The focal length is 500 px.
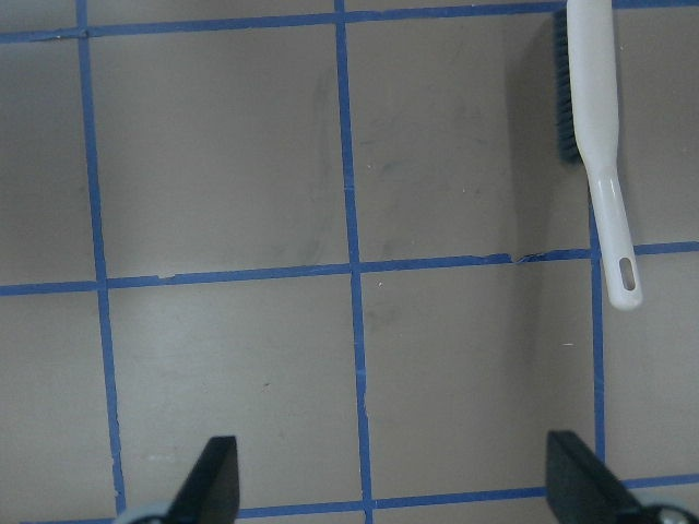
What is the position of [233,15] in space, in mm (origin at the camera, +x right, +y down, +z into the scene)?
(-116, -230, 477)

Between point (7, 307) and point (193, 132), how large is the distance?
0.816 ft

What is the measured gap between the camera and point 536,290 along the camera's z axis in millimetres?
500

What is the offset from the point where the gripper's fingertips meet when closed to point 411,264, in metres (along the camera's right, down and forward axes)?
(0.043, -0.054, 0.336)

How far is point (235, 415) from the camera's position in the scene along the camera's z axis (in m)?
0.500

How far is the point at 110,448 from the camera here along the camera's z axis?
49.9 centimetres

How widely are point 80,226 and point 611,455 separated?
574 millimetres

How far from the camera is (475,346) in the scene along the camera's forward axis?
502 millimetres

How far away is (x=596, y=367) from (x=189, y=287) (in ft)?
1.352

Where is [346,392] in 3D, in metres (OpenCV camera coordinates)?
(-0.009, 0.133, 0.501)

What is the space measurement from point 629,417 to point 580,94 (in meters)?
0.323

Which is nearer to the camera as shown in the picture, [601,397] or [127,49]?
[127,49]

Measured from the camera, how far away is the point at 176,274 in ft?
1.608

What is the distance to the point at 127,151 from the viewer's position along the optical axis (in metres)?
0.481

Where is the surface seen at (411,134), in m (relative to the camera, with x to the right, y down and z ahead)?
(0.053, -0.120, 0.488)

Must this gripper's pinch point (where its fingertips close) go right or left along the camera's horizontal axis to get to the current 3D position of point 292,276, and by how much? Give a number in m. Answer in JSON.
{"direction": "left", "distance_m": 0.073}

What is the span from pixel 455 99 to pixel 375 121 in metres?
0.081

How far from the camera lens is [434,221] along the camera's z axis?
19.44 inches

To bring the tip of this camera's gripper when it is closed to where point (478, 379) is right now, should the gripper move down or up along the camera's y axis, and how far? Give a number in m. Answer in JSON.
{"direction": "down", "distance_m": 0.061}

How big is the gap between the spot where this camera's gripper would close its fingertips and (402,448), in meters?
0.372

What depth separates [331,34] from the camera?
0.480 meters

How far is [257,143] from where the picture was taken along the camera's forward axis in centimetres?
48.4

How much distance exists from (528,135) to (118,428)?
49.4 cm
